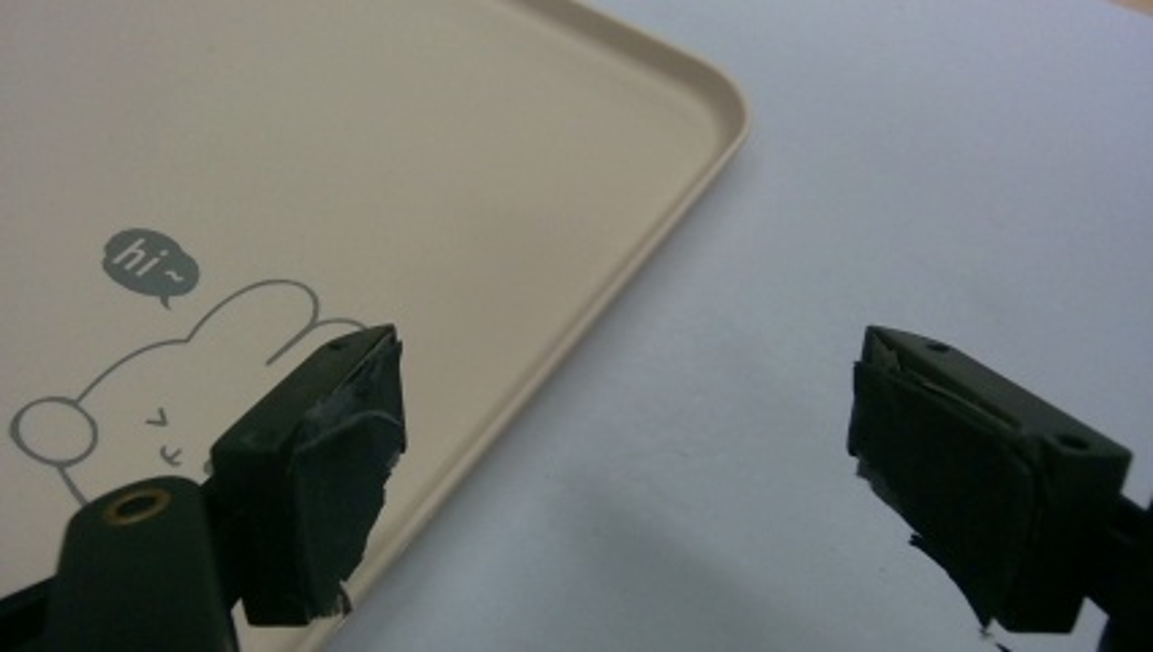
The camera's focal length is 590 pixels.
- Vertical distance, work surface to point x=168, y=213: 0.0 cm
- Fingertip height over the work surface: 5.2 cm
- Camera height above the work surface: 15.1 cm
